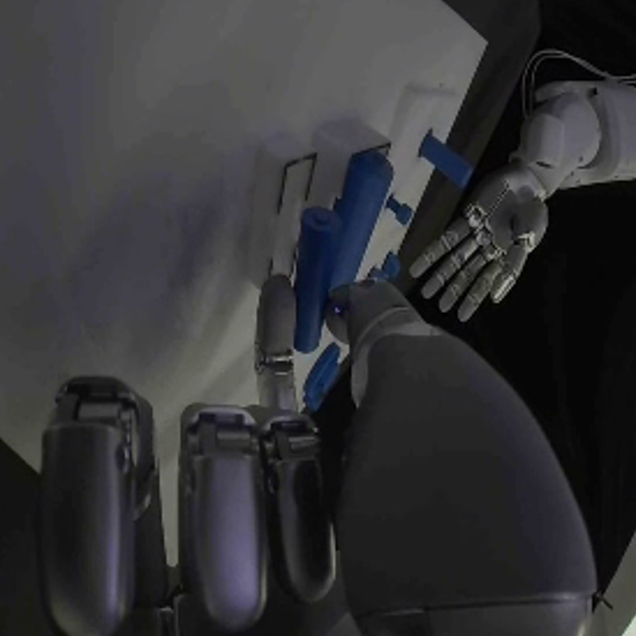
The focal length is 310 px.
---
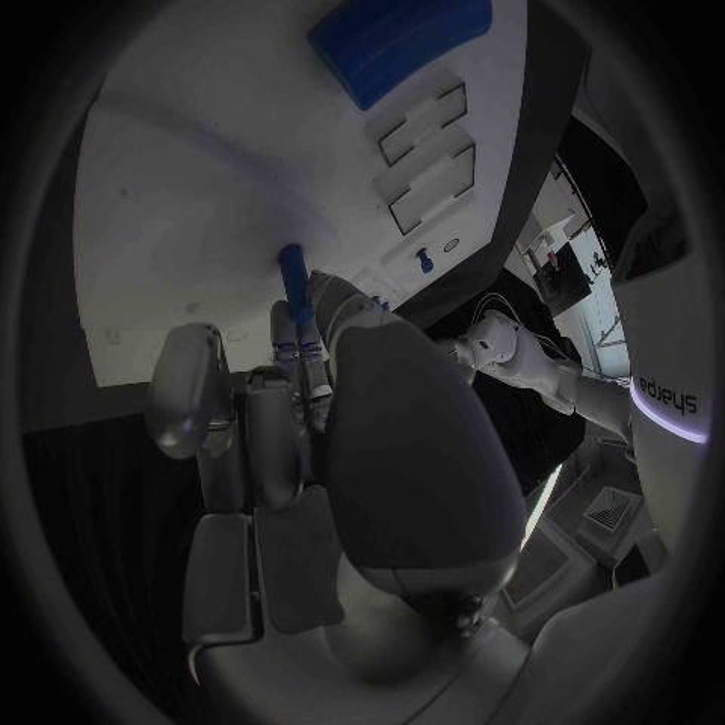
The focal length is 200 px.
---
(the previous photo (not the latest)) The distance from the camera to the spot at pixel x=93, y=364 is 92 millimeters.
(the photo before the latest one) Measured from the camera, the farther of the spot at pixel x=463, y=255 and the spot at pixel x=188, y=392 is the spot at pixel x=463, y=255.
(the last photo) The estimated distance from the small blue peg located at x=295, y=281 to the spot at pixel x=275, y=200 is 39 millimeters.
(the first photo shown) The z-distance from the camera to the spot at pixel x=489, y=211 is 365 millimeters.
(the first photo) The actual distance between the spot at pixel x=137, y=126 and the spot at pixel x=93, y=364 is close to 64 millimeters.
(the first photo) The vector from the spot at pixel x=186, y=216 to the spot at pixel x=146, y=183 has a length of 20 millimeters.
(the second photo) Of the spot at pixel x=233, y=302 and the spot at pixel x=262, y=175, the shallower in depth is the spot at pixel x=262, y=175.
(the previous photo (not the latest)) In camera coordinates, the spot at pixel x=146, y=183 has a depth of 82 millimeters.
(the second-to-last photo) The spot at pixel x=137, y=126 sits 70 millimeters from the camera.
